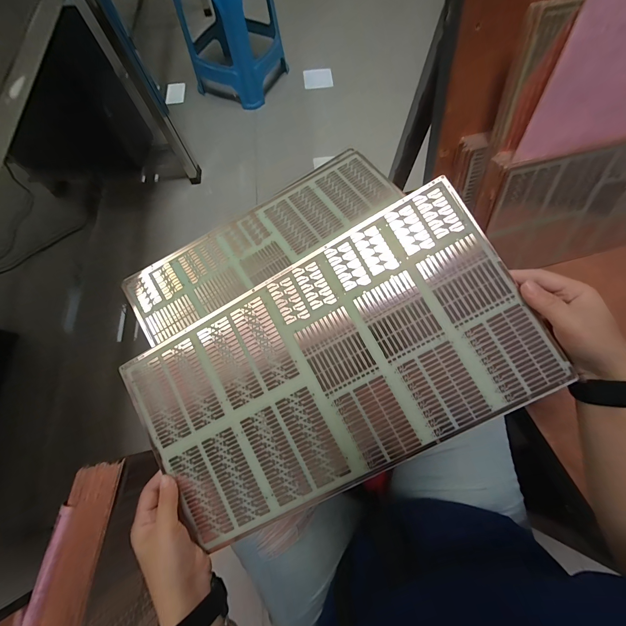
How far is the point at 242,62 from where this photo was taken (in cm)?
113.0

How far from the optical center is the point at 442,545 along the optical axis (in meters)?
0.368

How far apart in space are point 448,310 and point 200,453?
0.329 meters

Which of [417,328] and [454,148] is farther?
[454,148]

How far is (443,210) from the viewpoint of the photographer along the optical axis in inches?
11.81

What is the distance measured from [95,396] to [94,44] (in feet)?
3.508

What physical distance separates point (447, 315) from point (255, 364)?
222mm

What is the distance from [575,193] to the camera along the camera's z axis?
0.520m

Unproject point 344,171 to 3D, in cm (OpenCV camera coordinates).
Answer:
(5.5, -24.9, 47.7)

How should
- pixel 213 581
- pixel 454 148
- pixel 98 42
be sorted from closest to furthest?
pixel 213 581 < pixel 454 148 < pixel 98 42

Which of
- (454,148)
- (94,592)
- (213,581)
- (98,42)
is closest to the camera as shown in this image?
(213,581)

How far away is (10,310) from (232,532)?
1153 mm

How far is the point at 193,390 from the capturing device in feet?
1.095

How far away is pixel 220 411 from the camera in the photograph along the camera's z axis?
0.327 m

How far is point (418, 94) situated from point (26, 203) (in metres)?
1.445

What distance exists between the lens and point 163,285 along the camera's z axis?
16.50 inches

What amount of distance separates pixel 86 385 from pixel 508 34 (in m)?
1.341

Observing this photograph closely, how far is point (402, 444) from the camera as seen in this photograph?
0.950 ft

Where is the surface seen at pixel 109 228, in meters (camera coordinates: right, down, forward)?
(-0.847, -0.351, 1.133)

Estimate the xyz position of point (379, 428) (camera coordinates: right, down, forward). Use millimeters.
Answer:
(72, 125, 295)

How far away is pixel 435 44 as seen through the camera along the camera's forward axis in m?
0.465

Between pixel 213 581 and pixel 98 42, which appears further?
pixel 98 42
